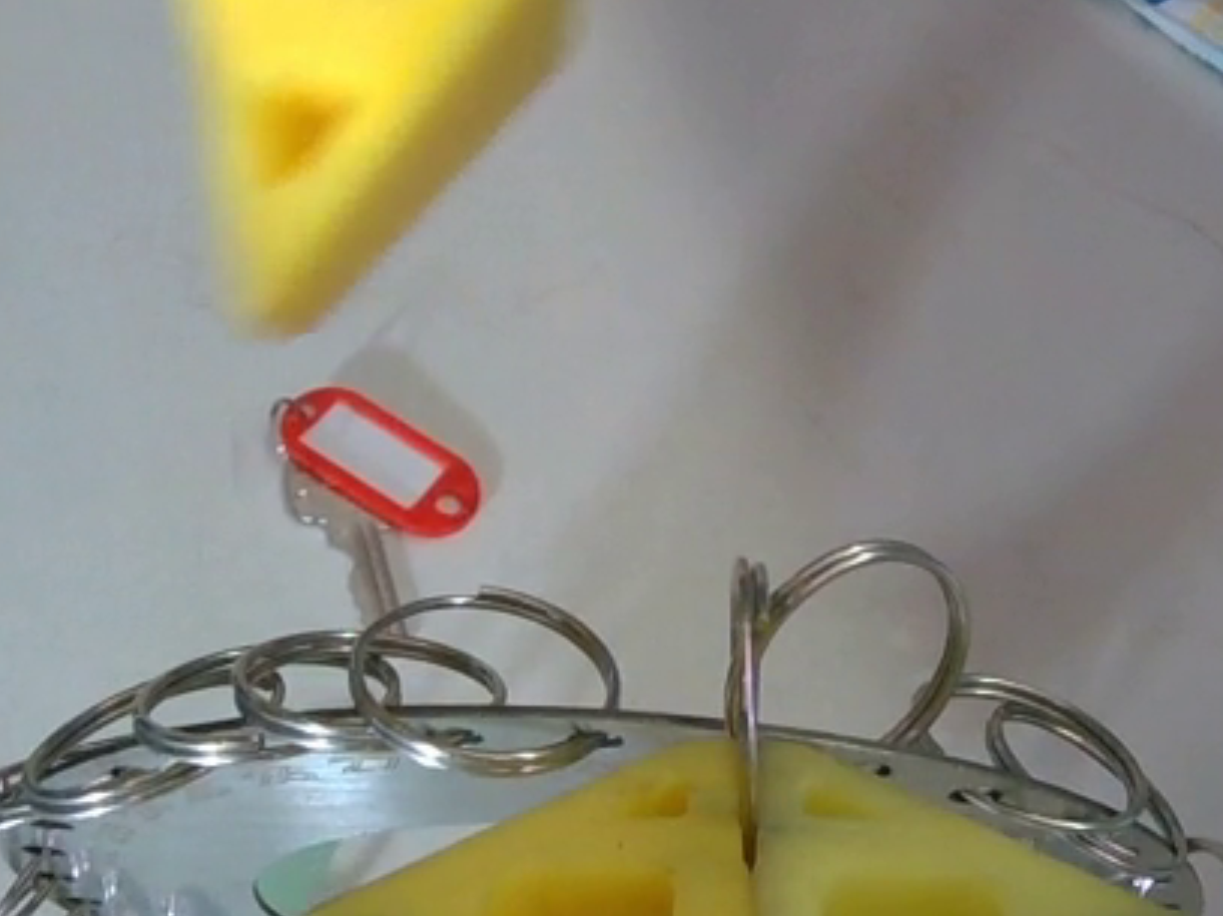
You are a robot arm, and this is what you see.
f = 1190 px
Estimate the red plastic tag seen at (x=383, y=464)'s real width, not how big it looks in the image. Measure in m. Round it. I'd put it at 0.02 meters.
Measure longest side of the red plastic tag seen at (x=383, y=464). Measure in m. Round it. It's about 0.05 meters long.
